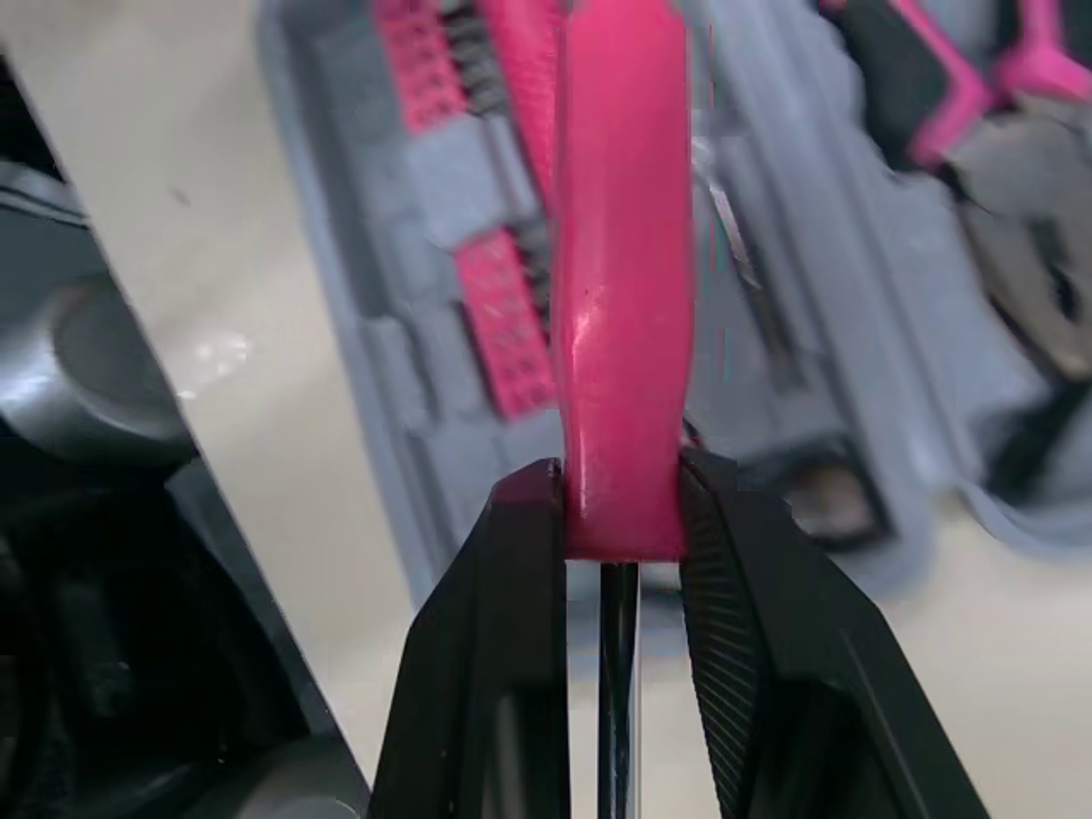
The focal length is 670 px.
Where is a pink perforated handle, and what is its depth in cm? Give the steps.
Pixel: (623, 280)
Opposite edges: (555, 280), (693, 280)
Span in pixels = 693 - 555 = 138 px
Physical span ≈ 1.9 cm
Distance from the camera = focal length * physical span / span in pixels = 670 * 1.9 / 138 = 9.2 cm
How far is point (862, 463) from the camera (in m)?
0.15
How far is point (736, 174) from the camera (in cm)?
15.5
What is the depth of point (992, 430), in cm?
14.1
